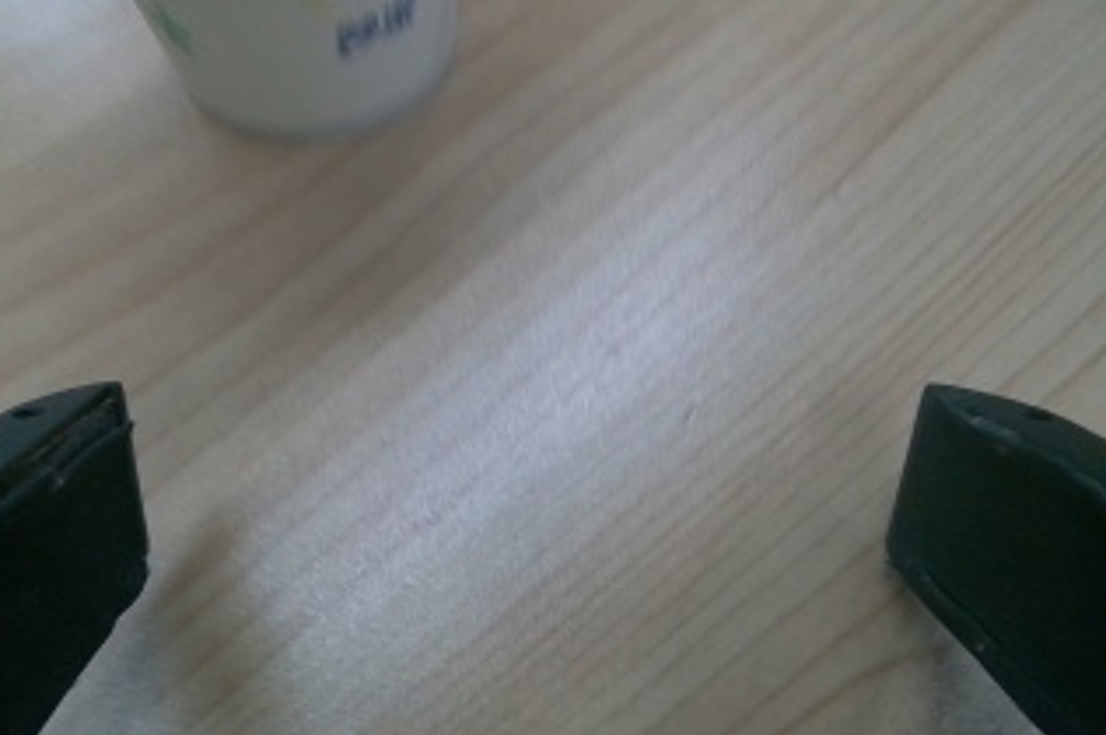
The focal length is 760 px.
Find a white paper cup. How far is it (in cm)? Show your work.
Pixel: (302, 68)
Edge pixels: (176, 68), (446, 68)
Apparent span = 446 - 176 = 270 px
Physical span: about 4.6 cm
Distance = focal length * physical span / apparent span = 760 * 4.6 / 270 = 12.9 cm
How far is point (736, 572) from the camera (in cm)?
9.8
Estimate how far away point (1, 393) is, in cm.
11.5
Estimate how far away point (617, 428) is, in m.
0.11
